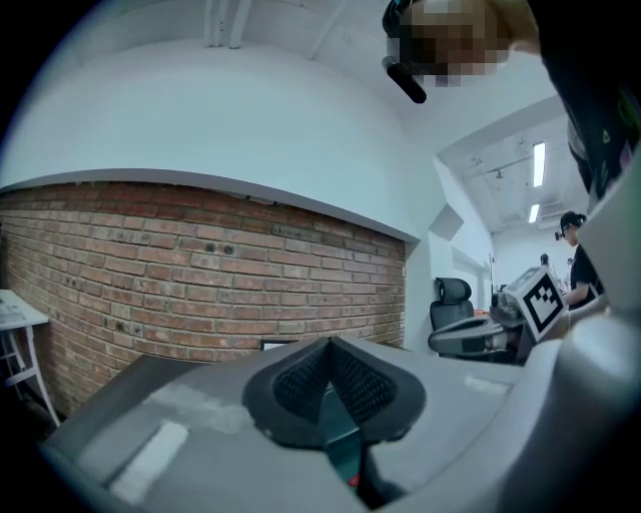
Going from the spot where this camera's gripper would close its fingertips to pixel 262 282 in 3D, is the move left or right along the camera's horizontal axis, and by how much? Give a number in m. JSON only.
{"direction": "left", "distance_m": 0.243}

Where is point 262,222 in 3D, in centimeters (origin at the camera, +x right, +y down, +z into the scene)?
(-24.9, -14.8, 59.2)

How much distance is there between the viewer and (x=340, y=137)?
68.4 centimetres

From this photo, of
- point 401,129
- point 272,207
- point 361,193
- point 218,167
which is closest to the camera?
point 218,167

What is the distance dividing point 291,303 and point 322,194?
1.513 feet

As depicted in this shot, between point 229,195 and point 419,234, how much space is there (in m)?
1.09

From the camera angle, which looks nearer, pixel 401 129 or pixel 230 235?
pixel 230 235

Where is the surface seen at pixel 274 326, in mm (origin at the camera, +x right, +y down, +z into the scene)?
(-192, 270, 558)

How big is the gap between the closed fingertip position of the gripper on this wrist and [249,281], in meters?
0.52

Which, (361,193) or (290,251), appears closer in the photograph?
(290,251)

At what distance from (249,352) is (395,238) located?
1034 millimetres

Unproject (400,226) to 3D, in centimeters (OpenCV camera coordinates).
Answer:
(44.2, -18.3, 80.2)

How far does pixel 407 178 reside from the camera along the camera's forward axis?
92.9cm

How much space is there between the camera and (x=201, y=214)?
48.2 cm

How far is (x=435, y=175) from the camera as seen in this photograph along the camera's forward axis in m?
0.80

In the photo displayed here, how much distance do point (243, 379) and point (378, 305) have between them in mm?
869

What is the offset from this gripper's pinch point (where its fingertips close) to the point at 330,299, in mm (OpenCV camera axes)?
(25, 135, 577)

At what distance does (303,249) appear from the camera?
661 mm

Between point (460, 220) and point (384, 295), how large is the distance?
832 mm

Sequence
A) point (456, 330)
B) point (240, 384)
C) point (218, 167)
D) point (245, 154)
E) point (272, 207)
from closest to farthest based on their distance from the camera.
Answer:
point (240, 384) < point (456, 330) < point (218, 167) < point (245, 154) < point (272, 207)

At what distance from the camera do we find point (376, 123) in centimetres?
89.8

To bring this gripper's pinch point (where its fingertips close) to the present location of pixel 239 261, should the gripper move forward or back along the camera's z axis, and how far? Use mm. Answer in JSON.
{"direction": "forward", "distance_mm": 424}

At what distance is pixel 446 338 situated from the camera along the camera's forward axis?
15.7 cm

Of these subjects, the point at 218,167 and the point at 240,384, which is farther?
the point at 218,167

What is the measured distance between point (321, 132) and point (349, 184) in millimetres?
320

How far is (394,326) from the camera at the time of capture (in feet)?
2.84

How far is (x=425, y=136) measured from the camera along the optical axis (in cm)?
93.2
